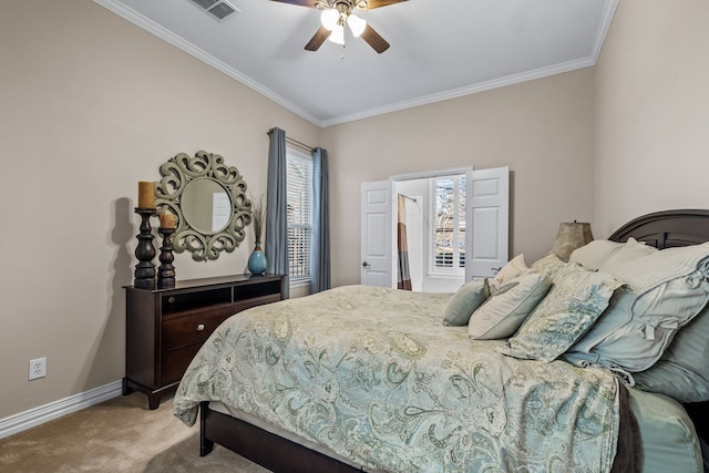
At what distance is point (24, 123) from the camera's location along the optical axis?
199 centimetres

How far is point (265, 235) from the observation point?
3.70 m

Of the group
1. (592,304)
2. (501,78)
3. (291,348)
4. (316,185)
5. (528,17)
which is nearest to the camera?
(592,304)

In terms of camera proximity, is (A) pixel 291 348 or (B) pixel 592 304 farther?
(A) pixel 291 348

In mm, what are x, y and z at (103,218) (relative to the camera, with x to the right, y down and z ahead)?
(-1895, -134, 2352)

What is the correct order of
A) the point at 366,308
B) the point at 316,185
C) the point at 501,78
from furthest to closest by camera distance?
the point at 316,185 → the point at 501,78 → the point at 366,308

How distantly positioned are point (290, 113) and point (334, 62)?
3.90ft

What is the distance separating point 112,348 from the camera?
7.83 ft

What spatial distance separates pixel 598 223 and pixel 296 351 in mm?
3008

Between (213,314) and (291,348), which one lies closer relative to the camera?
(291,348)

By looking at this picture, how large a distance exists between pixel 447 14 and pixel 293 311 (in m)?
2.58

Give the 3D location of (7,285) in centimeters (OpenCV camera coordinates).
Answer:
(-214, 30, 192)

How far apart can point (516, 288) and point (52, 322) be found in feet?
9.39

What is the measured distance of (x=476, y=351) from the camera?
1146mm

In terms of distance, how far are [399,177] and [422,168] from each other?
1.05 ft

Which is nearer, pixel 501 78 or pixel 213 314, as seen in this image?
pixel 213 314

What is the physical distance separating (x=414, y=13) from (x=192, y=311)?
297 centimetres

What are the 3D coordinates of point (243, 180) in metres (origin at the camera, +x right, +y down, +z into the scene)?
(-1.24, -0.63, 3.48)

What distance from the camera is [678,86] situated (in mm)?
1434

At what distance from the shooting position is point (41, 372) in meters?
2.04

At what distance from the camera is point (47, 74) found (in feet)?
6.83

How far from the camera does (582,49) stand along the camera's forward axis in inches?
116

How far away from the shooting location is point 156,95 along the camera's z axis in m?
2.72
